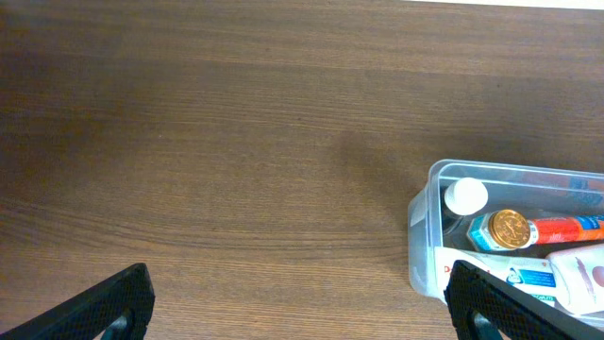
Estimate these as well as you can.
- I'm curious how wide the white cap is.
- It's about 3.6 cm across.
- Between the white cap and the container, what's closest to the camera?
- Should be the white cap.
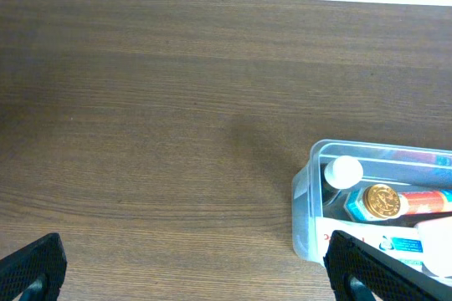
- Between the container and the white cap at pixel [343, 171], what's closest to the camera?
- Should be the white cap.
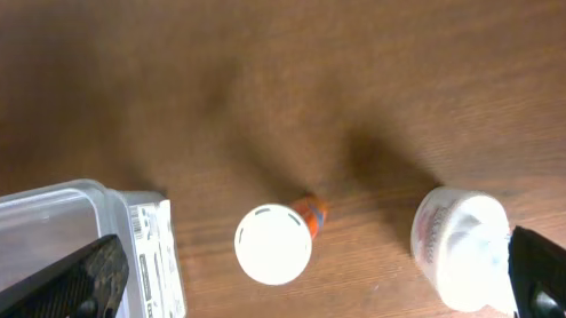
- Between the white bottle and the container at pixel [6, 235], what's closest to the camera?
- Should be the white bottle.
